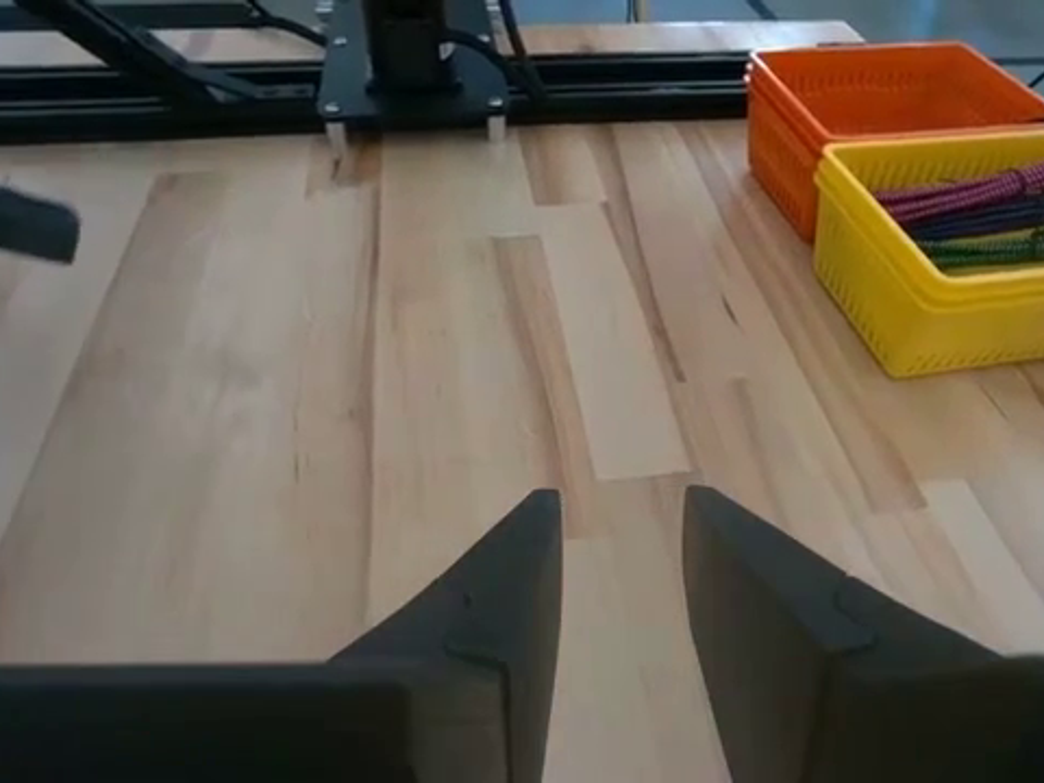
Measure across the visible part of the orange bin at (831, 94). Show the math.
Real size ~ 15.6 cm
Edges: (750, 161), (984, 56)
Size in pixels = sqrt((984 - 750)**2 + (161 - 56)**2) = 256 px
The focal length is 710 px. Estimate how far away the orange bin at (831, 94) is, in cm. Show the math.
Depth = focal length * real size / size in pixels = 710 * 15.6 / 256 = 43.3 cm
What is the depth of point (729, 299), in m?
0.38
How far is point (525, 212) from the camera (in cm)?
42.8
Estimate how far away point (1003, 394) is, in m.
0.34
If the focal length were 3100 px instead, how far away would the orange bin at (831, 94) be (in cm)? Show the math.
Depth = focal length * real size / size in pixels = 3100 * 15.6 / 256 = 188.9 cm
